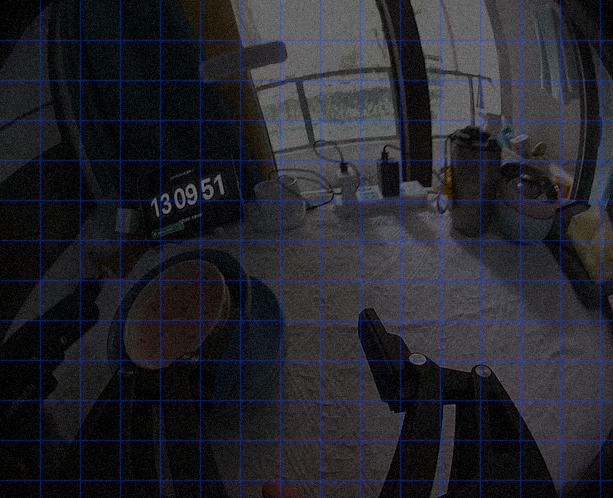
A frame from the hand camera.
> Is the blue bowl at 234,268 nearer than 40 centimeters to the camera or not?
Yes.
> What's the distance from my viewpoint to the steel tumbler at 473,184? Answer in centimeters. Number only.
26.2
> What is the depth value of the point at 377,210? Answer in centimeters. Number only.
41.8
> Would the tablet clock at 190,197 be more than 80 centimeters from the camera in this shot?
No.
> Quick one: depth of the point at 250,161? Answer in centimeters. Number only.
46.8
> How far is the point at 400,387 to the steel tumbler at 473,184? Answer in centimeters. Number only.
32.0
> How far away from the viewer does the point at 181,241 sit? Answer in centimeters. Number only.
47.4
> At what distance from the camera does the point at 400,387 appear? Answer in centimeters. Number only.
6.7
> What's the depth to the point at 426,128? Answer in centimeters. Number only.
44.6
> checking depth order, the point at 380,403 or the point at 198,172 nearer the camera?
point at 380,403
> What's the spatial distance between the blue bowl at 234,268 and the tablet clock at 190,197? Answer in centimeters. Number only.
33.2
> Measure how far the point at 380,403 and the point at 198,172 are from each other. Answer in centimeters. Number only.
50.9
